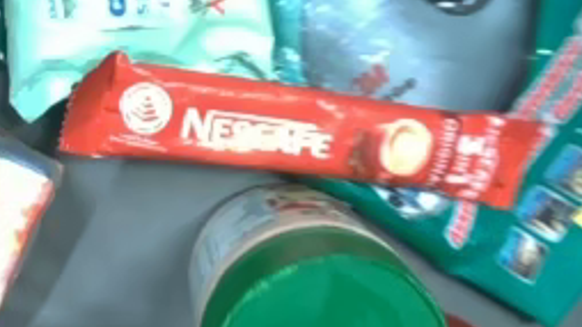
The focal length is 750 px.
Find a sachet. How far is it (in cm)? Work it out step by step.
Pixel: (289, 136)
Endpoints: (71, 101), (532, 158)
Size in pixels = √((532 − 71)² + (158 − 101)²) = 465 px
True size ≈ 15.4 cm
Depth = focal length × true size / size in pixels = 750 × 15.4 / 465 = 24.8 cm
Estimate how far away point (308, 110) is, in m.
0.227
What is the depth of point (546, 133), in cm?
25.2
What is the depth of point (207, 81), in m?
0.216
